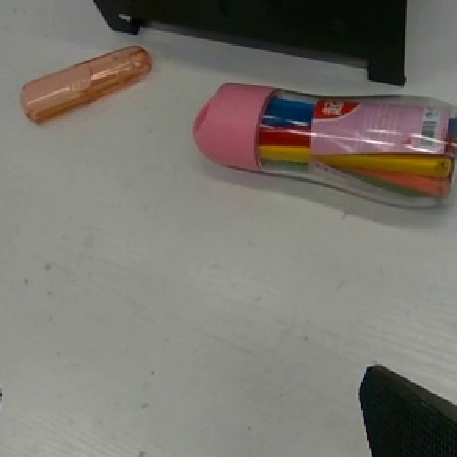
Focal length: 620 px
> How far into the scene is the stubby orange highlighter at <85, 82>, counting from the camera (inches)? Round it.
15 inches
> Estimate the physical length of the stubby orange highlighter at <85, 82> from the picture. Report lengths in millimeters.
85 millimeters
